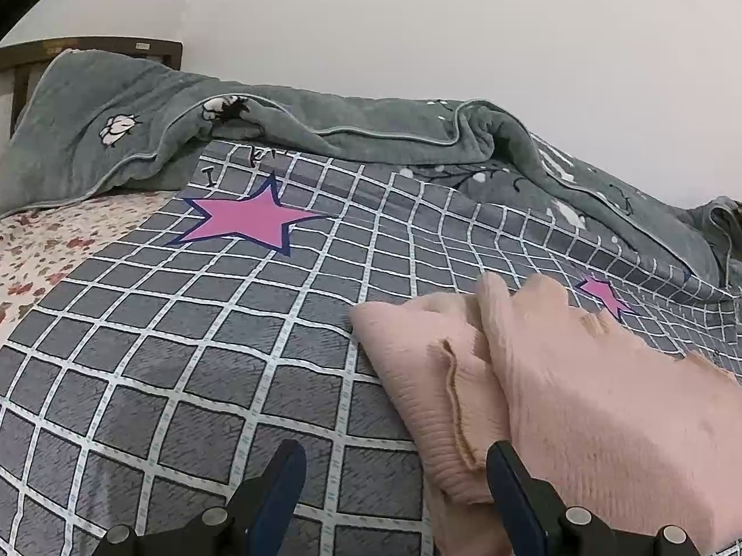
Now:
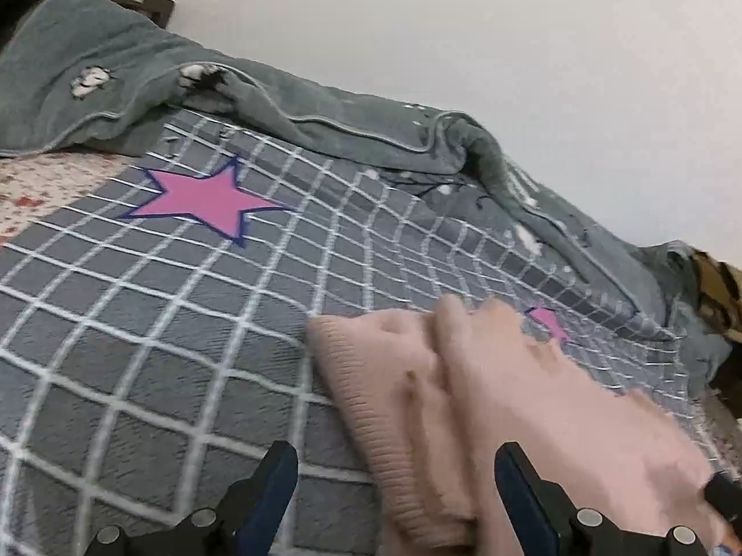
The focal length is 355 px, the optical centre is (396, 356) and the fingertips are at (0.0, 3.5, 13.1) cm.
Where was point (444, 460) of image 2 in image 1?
[484, 424]
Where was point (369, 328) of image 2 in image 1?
[411, 312]
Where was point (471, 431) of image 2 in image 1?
[509, 397]
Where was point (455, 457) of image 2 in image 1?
[496, 419]
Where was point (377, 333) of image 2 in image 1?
[418, 316]
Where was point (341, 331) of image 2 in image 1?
[383, 318]
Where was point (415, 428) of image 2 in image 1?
[454, 399]
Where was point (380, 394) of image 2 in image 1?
[421, 371]
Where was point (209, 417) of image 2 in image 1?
[260, 401]
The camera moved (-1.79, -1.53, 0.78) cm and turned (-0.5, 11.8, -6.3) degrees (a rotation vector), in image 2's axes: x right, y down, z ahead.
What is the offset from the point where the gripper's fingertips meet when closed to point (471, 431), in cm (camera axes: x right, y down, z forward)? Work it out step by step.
Match in image 1: (509, 397)
Lens distortion: small
With the camera's turn undone = (509, 397) rotated by (0.5, -11.8, 6.3) degrees = (428, 400)
Disparity in x = 428 − 471 = -43 px
Pixels from centre = 428 − 396 = 32 px
Depth = (focal length × move right − pixels from centre × move ahead) ÷ disparity = (355 × (-1.79) − 32 × 0.78) ÷ (-43) = (-635.45 − 24.96) ÷ (-43) = -660.41 ÷ (-43) = 15.4 cm
Right of the camera = (x − centre x) × depth ÷ focal length = (471 − 396) × 15.4 ÷ 355 = 3.3 cm
Down from the camera = (y − centre y) × depth ÷ focal length = (431 − 356) × 15.4 ÷ 355 = 3.3 cm
From the fingertips = (right, down, depth) − fingertips = (3.3, 3.3, 15.4) − (0.0, 3.5, 13.1) = (3.3, -0.2, 2.3) cm
Between the fingers? no
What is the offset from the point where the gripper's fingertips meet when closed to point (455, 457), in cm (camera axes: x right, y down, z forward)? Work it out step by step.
Match in image 1: (496, 419)
Lens distortion: small
With the camera's turn undone = (496, 419) rotated by (0.5, -11.8, 6.3) degrees = (413, 420)
Disparity in x = 413 − 455 = -42 px
Pixels from centre = 413 − 396 = 17 px
Depth = (focal length × move right − pixels from centre × move ahead) ÷ disparity = (355 × (-1.79) − 17 × 0.78) ÷ (-42) = (-635.45 − 13.26) ÷ (-42) = -648.71 ÷ (-42) = 15.4 cm
Right of the camera ≈ 2.6 cm
Down from the camera ≈ 4.6 cm
From the fingertips = (right, down, depth) − fingertips = (2.6, 4.6, 15.4) − (0.0, 3.5, 13.1) = (2.6, 1.1, 2.3) cm
Between the fingers? no
